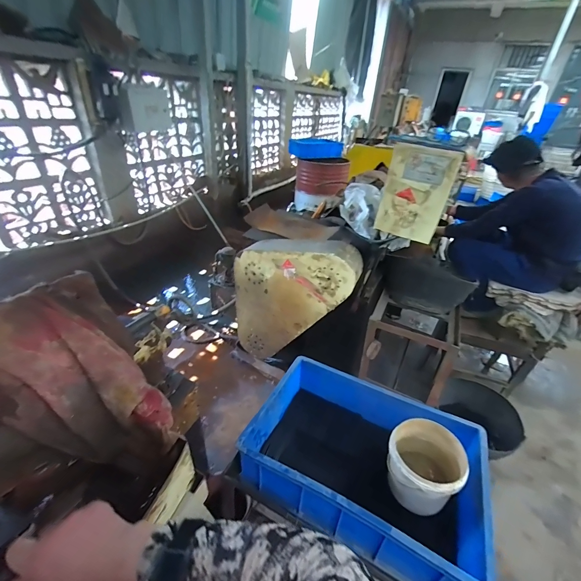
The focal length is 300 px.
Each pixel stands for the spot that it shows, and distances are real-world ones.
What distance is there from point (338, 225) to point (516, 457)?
1.52 m

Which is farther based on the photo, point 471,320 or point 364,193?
point 471,320

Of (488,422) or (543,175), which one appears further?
(488,422)

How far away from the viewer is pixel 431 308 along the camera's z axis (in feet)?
4.76

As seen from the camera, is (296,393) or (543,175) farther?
(543,175)

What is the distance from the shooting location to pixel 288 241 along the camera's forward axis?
1397 mm

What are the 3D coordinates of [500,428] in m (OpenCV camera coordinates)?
(1.068, 0.700, 1.516)

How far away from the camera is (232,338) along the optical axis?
201.4 cm

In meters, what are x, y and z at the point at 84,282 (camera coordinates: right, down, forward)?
(-0.445, -0.017, 0.644)

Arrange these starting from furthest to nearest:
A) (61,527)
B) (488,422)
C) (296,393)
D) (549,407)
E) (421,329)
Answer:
(421,329)
(549,407)
(488,422)
(296,393)
(61,527)

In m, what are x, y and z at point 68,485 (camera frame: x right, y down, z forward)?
(-0.438, 0.386, 0.589)

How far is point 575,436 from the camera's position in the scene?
173.5 centimetres

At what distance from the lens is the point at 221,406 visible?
1.67 meters

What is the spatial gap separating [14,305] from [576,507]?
215.7 cm

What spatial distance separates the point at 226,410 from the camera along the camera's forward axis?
1.66 m

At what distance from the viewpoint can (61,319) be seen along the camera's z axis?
56.3 cm

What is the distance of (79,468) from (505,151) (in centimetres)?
196.3

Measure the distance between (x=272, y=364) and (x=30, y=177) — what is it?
6.984ft

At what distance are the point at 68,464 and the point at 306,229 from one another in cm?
131.8

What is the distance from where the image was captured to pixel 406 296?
1538mm

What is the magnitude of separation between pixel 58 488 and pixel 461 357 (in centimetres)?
206.8

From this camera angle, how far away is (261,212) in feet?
5.43

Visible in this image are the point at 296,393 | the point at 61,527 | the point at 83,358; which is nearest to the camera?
the point at 61,527
